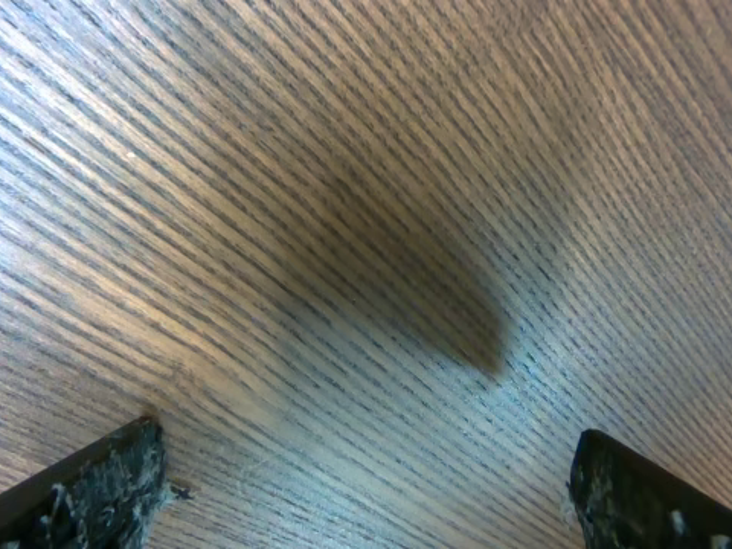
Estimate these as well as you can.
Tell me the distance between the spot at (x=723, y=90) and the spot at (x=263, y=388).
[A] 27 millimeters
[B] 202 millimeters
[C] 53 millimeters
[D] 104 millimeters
[D]
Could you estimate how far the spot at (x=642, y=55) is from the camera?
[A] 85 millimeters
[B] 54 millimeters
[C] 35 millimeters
[A]
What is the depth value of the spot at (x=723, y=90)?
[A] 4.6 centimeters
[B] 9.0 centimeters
[B]
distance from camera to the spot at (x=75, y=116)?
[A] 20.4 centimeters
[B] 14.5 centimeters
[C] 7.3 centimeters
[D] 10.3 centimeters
[C]
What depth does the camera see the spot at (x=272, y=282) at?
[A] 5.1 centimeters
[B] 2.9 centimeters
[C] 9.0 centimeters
[C]
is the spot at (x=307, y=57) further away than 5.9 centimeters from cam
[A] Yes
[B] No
[A]
